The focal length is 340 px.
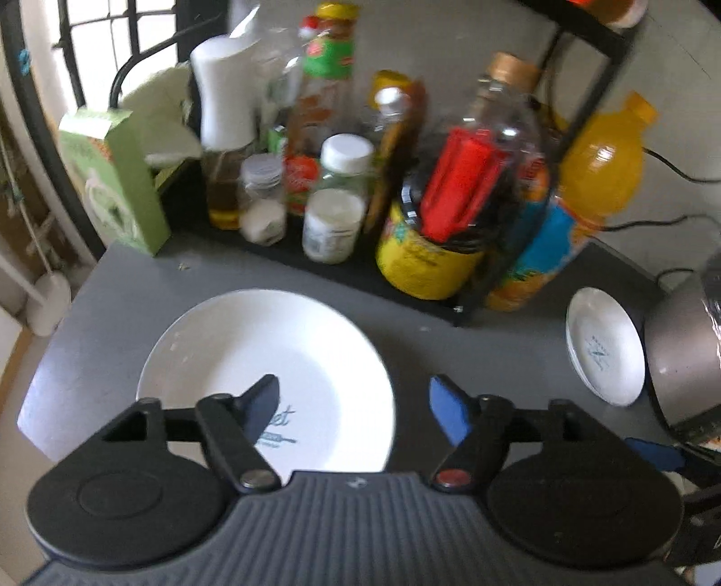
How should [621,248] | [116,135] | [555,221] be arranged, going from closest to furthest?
[116,135] < [555,221] < [621,248]

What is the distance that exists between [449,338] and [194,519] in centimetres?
35.5

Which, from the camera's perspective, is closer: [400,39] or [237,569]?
[237,569]

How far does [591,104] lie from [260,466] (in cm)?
28.5

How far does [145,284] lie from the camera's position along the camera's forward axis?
33.0 centimetres

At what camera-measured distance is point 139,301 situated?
31.9 cm

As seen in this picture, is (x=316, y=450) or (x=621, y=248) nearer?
(x=316, y=450)

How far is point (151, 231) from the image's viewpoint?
32.1 cm

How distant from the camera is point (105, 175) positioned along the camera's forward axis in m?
0.235

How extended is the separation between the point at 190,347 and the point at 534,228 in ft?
1.018

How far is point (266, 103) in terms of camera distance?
10.49 inches

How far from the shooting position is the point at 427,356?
1.170 feet

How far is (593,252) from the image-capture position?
1.610 feet

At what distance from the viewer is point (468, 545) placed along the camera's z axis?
4.1cm

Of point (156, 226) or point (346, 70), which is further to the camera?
point (156, 226)

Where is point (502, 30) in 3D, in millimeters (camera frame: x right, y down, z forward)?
(161, -298, 261)

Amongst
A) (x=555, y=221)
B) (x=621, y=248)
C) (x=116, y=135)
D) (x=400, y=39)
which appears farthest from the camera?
(x=621, y=248)

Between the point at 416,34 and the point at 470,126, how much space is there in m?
0.192

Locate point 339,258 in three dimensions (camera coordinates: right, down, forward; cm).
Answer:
(-1.9, -4.5, 36.4)

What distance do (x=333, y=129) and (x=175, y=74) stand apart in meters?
0.226

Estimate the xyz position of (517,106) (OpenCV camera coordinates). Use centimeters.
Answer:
(12.2, -14.7, 20.6)

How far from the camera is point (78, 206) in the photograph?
0.764 meters

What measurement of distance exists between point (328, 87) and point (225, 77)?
0.090 metres
